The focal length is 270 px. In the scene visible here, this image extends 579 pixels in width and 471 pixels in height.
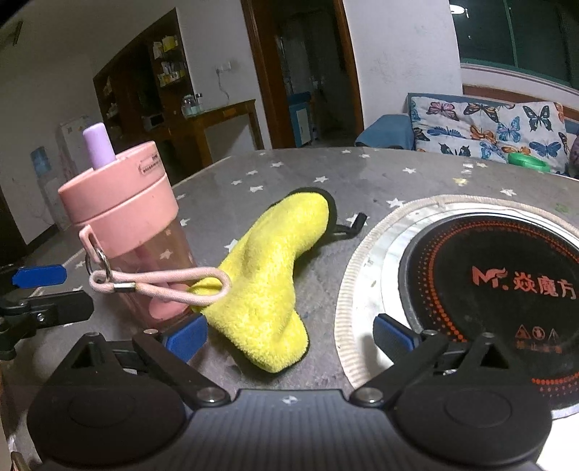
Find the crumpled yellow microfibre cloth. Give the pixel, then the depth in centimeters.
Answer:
(267,268), 14.6 centimeters

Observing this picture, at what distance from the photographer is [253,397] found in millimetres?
56

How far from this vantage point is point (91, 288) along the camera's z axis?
25.6 cm

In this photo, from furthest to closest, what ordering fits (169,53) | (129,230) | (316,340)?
(169,53), (316,340), (129,230)

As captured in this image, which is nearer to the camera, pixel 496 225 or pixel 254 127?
pixel 496 225

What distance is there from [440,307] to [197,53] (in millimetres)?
2890

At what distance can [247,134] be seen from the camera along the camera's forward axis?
2332 millimetres

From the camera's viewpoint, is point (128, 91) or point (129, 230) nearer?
point (129, 230)

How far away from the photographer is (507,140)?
1132mm

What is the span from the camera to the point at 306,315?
7.10 inches

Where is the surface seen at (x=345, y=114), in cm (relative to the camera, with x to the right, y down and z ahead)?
(80.1, -203.0, 357.0)

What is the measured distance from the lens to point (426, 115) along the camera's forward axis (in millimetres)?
1349

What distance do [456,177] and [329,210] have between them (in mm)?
258

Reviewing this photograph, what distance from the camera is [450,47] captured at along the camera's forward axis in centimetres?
116.3

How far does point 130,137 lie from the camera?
10.585 ft

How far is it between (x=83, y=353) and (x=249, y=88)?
2.48 meters

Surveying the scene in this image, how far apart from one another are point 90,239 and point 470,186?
16.05 inches

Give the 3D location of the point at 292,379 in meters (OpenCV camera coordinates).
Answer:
(0.000, 0.073, 0.141)
